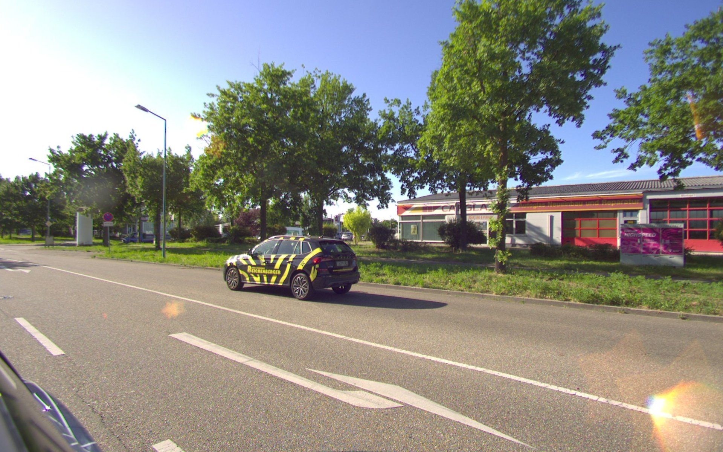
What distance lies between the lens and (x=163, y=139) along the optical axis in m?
22.4

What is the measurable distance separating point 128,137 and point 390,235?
82.5 feet

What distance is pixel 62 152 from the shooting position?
109 ft

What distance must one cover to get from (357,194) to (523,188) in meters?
10.2

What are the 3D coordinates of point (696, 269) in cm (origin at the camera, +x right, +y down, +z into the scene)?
(1242, 159, 1369)

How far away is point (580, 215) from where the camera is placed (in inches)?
1092

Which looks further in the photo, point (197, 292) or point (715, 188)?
point (715, 188)

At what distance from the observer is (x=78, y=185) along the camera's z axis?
3126cm

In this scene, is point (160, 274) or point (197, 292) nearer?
point (197, 292)

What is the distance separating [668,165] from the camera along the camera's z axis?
18.2 m

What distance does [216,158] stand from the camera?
638 inches

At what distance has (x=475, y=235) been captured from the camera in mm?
22038

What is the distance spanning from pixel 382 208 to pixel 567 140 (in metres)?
18.7

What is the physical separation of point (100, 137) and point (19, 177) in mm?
38847

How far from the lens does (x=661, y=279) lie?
11100mm

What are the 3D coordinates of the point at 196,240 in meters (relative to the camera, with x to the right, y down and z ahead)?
(-18.60, 1.85, 43.82)

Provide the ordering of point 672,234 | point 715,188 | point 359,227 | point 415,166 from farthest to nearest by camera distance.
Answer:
point 359,227, point 715,188, point 415,166, point 672,234

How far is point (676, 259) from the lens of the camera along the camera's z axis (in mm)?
14322

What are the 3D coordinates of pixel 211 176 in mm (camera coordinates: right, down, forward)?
(-7437, -2440, 19356)

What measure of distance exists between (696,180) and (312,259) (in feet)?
102

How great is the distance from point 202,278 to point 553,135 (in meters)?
12.7

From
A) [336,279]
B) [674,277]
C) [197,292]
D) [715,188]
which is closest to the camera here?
[336,279]

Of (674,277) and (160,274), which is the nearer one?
(674,277)
